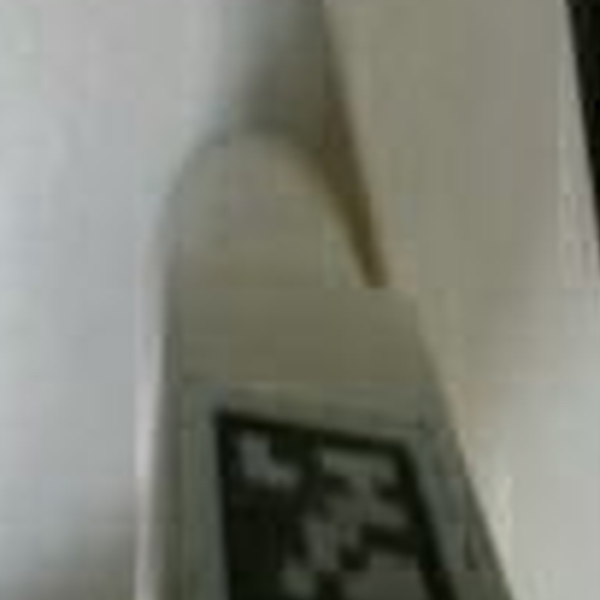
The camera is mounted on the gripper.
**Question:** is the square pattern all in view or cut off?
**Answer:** cut off at the bottom

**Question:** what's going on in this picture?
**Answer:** it's a blurry close-up of a pale, round-ended piece with a black and white square marker on it, between whitish surfaces.

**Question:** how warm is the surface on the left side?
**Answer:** i can't tell its temperature from a photo.

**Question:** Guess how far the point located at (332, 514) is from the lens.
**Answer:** 7.5 centimetres

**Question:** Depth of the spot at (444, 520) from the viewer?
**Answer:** 7.7 centimetres

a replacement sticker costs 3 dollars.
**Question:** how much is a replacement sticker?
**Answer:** it costs 3 dollars.

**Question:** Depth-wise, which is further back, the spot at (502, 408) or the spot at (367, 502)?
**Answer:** the spot at (502, 408)

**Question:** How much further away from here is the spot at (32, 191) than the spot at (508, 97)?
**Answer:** 2.3 centimetres

